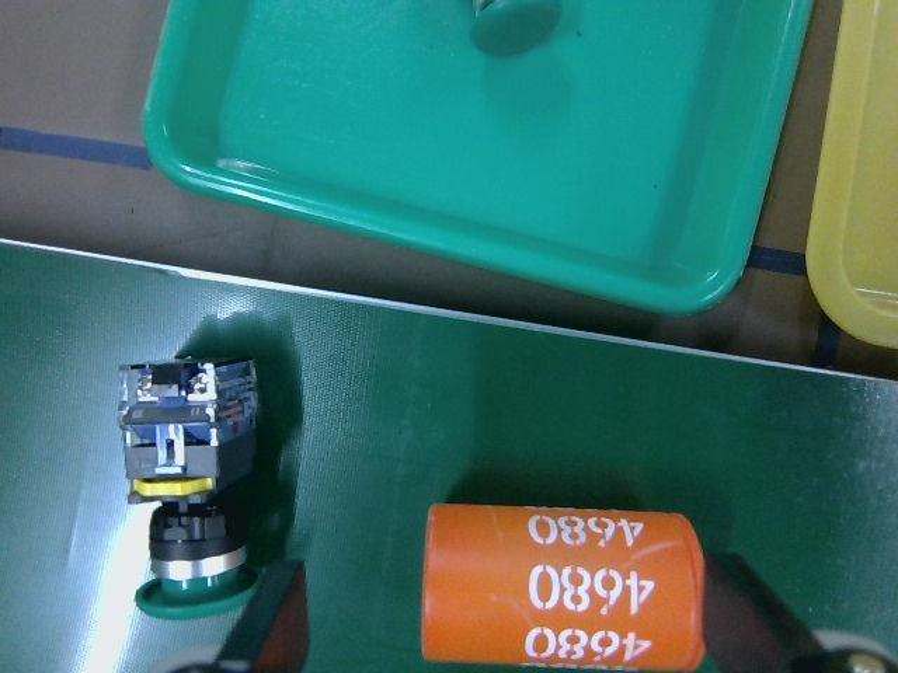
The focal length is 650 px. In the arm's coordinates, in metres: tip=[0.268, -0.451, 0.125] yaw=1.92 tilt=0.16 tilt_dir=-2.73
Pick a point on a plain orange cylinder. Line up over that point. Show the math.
Plain orange cylinder: at (528, 585)
Where the gripper would land: (499, 571)
Gap right in the picture ≈ 0.007 m
Gap up in the picture ≈ -0.002 m
Picture right, in the arm's axes = (cos(yaw), sin(yaw)) = (cos(1.92), sin(1.92)) = (-0.342, 0.940)
Picture up, in the arm's axes = (-sin(yaw), cos(yaw)) = (-0.940, -0.342)
Move = gap right * picture right + gap up * picture up = 0.007 * (-0.342, 0.940) + (-0.002) * (-0.940, -0.342) = (-0.001, 0.007) m
Target = tip + move = (0.268, -0.451) + (-0.001, 0.007) = (0.267, -0.444) m
Distance to move = sqrt((-0.001)^2 + 0.007^2) = 0.007 m
Lined up to begin with (within 0.02 m)? 0.007 < 0.02, so yes
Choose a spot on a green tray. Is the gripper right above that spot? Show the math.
Green tray: at (597, 161)
Where the gripper would land: (499, 571)
Gap right in the picture ≈ 0.053 m
Gap up in the picture ≈ 0.138 m
Picture right, in the arm's axes = (cos(yaw), sin(yaw)) = (cos(1.92), sin(1.92)) = (-0.342, 0.940)
Picture up, in the arm's axes = (-sin(yaw), cos(yaw)) = (-0.940, -0.342)
Move = gap right * picture right + gap up * picture up = 0.053 * (-0.342, 0.940) + 0.138 * (-0.940, -0.342) = (-0.148, 0.003) m
Target = tip + move = (0.268, -0.451) + (-0.148, 0.003) = (0.120, -0.448) m
Distance to move = sqrt((-0.148)^2 + 0.003^2) = 0.148 m
Lined up (within 0.02 m)? 0.148 >= 0.02, so no
